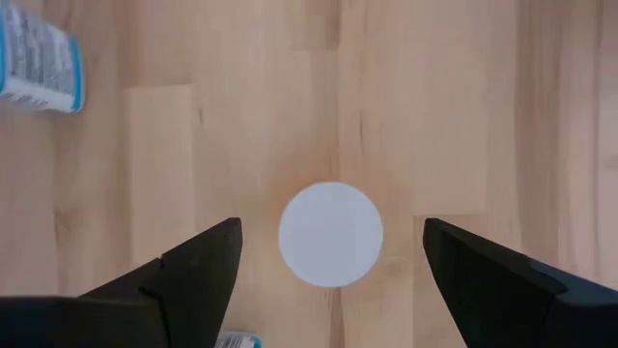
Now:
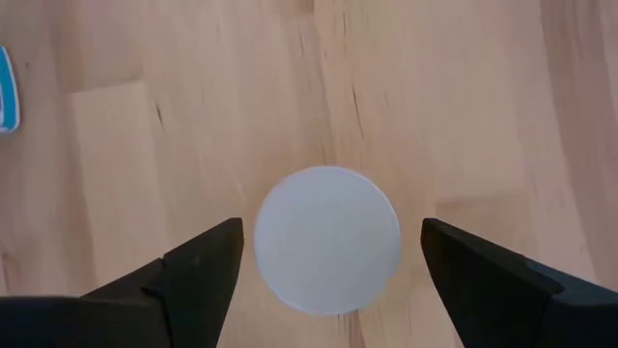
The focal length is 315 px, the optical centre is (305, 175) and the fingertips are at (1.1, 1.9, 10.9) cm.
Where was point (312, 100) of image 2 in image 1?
[326, 118]
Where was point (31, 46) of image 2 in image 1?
[100, 45]
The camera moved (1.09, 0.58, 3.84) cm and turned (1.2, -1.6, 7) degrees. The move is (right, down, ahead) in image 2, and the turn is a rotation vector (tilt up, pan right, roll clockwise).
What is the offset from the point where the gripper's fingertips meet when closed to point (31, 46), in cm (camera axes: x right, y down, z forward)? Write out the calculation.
In image 1: (100, 45)
Lens distortion: small
Without the rotation = (100, 45) rotated by (-1.2, 1.6, -7) degrees = (100, 80)
Parallax in x = 100 − 31 = 69 px
Pixels from centre = 100 − 305 = -205 px
Depth = (focal length × move right − pixels from centre × move ahead) / parallax = (315 × 1.09 − (-205) × 3.84) / 69 = (343.35 − (-787.2)) / 69 = 1130.55 / 69 = 16.4 cm
Right of the camera ≈ -14.5 cm
Down from the camera ≈ -6.7 cm
Offset = (right, down, depth) − fingertips = (-14.5, -6.7, 16.4) − (1.1, 1.9, 10.9) = (-15.6, -8.6, 5.5) cm
Would closing now pinch that exact spot? no
